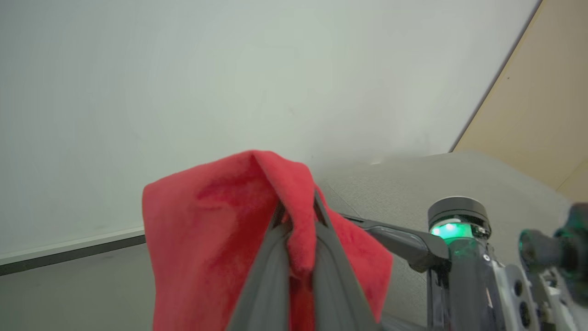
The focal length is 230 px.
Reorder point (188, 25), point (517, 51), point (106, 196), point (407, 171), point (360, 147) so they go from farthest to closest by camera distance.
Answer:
point (517, 51), point (360, 147), point (407, 171), point (106, 196), point (188, 25)

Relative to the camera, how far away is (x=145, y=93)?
0.495 m

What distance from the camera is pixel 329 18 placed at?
620mm

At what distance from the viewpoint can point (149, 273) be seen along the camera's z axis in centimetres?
64.8

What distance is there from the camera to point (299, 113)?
0.748 meters

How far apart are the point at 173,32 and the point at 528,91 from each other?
1.733 meters

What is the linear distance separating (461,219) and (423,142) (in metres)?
1.348

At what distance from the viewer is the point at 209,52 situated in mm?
518

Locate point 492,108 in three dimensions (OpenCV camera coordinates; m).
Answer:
(1.226, -0.418, 1.337)

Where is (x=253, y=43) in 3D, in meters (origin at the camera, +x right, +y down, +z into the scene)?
(-0.102, -0.333, 0.557)

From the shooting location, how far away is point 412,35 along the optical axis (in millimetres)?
811

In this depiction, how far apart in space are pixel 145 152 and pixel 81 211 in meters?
0.230

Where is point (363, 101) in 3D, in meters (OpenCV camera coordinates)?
(0.269, -0.291, 0.871)

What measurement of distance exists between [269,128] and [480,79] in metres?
1.351

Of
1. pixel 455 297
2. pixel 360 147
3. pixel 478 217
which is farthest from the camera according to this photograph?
pixel 360 147

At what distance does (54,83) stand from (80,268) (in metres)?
0.510

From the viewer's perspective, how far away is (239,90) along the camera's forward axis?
0.602 m

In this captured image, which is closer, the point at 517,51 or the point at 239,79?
the point at 239,79

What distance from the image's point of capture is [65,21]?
0.369m

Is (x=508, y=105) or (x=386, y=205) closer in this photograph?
(x=386, y=205)

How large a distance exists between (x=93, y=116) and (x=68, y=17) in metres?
0.187

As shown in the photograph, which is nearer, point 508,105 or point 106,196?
point 106,196

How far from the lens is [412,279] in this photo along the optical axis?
1.419 feet
